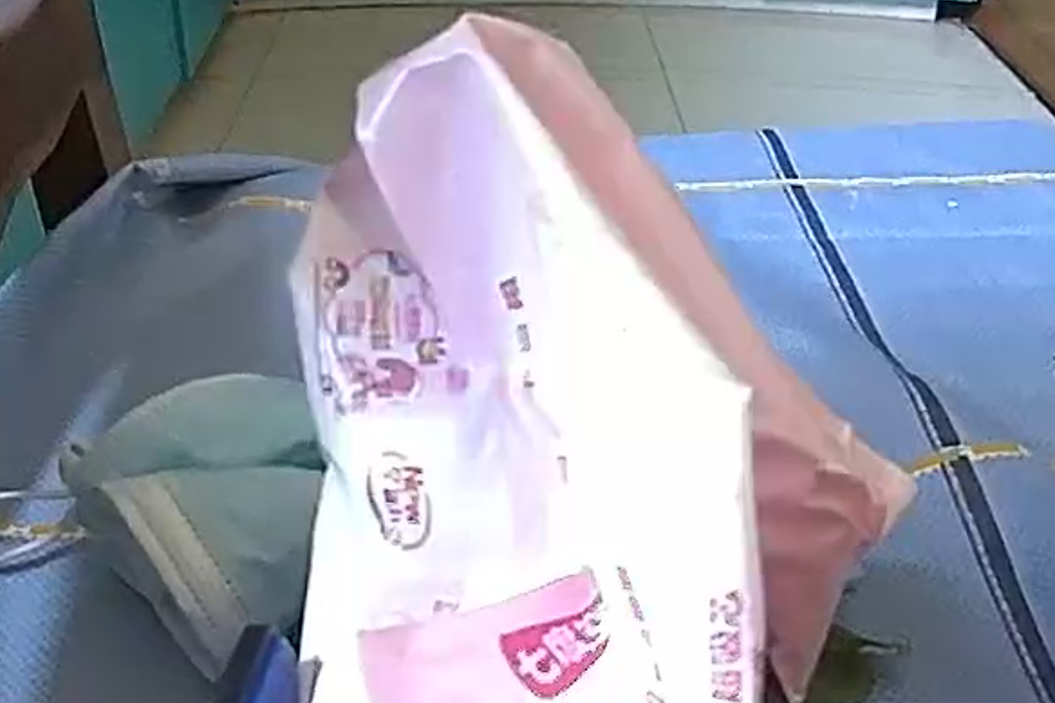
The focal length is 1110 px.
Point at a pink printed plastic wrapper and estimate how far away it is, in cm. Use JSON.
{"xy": [584, 508], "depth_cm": 10.8}
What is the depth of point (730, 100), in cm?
148.3
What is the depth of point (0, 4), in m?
0.315
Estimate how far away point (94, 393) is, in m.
0.314
